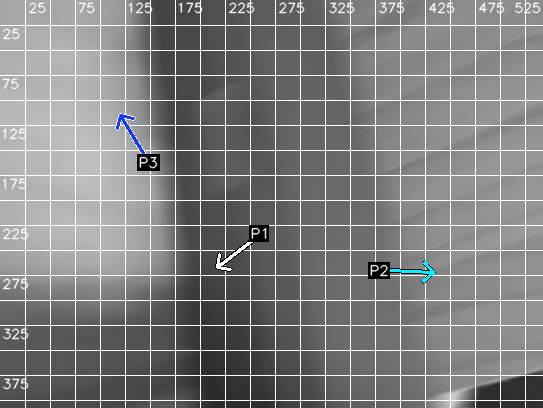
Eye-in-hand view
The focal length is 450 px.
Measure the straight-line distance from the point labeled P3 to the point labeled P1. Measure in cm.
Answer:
3.0 cm or so.
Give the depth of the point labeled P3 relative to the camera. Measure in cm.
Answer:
It's roughly 8.8 cm from the lens.
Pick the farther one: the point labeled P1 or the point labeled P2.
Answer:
My answer is the point labeled P2.
